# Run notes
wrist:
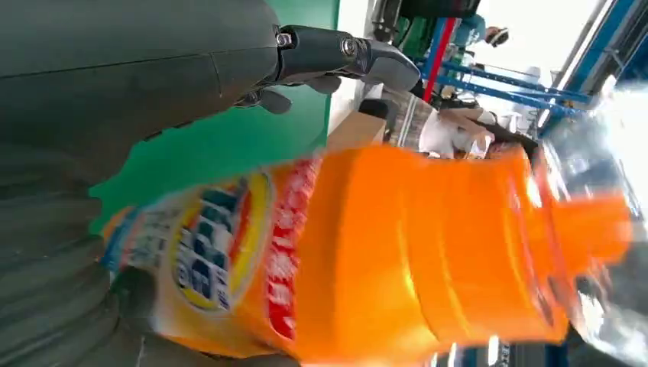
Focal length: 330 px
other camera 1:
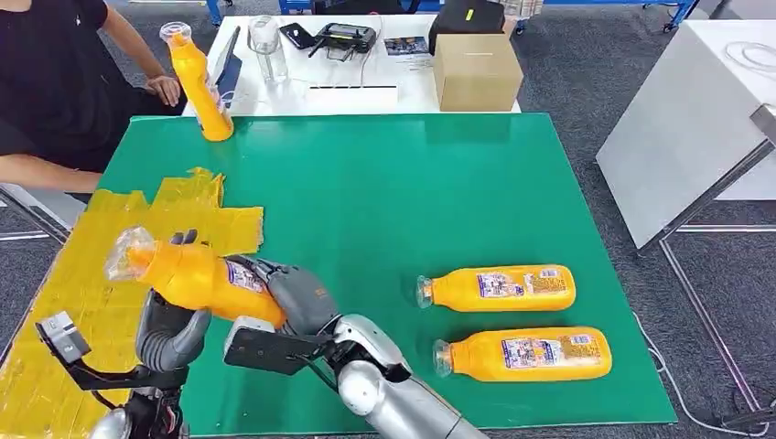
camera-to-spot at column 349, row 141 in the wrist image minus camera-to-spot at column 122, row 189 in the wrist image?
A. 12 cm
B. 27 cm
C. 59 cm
C.
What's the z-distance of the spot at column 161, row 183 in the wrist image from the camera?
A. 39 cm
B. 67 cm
A.
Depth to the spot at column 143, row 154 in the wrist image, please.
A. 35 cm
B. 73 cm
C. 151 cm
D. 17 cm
A.
